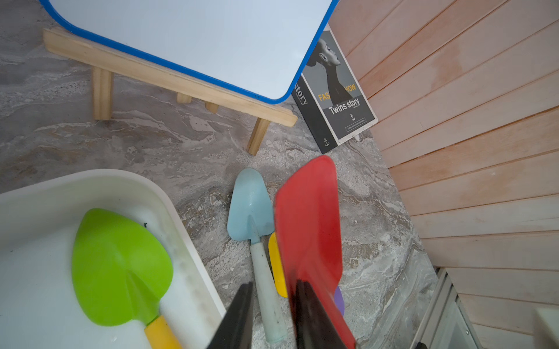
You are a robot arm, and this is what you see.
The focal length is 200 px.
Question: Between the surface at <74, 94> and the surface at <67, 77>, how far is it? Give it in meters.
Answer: My estimate is 0.020 meters.

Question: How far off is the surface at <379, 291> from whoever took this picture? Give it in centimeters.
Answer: The depth is 36.9 centimeters.

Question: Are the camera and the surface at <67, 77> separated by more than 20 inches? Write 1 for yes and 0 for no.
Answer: 0

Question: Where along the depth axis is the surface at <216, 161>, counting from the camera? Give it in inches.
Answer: The camera is 10.6 inches from the surface at <216, 161>.

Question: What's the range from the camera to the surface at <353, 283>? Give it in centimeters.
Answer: Estimated at 34.1 centimeters.

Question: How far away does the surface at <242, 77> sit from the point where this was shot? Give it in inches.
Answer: It's 7.9 inches away.

